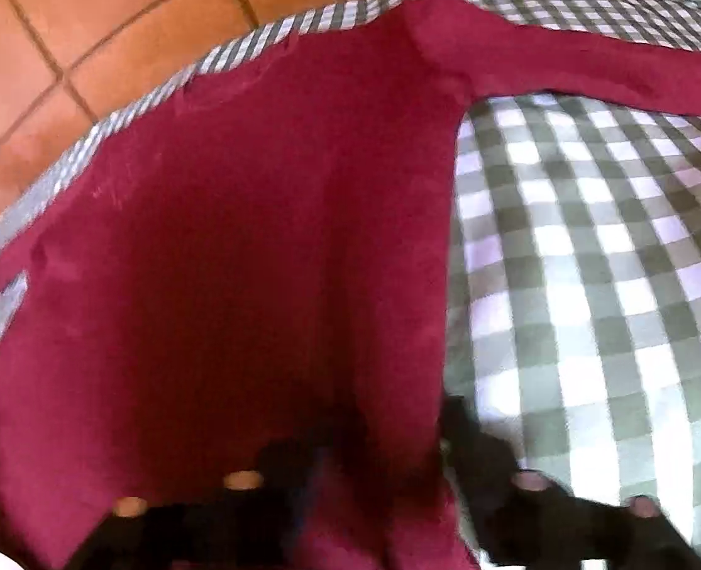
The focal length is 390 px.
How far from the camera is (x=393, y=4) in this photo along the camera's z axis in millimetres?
362

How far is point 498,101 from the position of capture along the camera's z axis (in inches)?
7.98

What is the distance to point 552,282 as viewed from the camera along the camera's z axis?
130 millimetres

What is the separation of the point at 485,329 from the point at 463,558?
0.08 metres

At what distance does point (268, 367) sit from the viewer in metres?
0.15

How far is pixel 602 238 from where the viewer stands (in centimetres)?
13.2

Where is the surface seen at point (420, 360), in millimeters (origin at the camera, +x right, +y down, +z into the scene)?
(22, 24, 119)

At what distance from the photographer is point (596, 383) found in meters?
0.10

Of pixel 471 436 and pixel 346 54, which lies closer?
pixel 471 436

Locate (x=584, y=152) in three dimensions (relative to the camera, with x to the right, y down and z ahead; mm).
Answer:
(115, -69, 160)

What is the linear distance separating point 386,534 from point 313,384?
0.06 meters

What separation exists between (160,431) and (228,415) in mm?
38

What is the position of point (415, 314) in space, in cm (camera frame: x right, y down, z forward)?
(2.2, 1.0, 12.8)

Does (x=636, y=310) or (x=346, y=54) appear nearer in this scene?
(x=636, y=310)

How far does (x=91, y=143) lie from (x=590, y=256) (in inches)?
26.76

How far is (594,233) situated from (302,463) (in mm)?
137

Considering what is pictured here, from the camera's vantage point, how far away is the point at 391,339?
0.13 meters

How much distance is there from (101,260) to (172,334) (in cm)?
12.3

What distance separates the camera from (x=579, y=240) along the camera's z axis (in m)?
0.13

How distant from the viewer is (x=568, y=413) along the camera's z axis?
10.5 cm

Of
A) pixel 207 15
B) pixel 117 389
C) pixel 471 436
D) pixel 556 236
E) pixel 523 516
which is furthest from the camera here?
pixel 207 15

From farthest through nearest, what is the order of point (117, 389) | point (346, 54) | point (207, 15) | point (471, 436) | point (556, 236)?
point (207, 15), point (346, 54), point (117, 389), point (556, 236), point (471, 436)

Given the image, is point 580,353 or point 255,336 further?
point 255,336
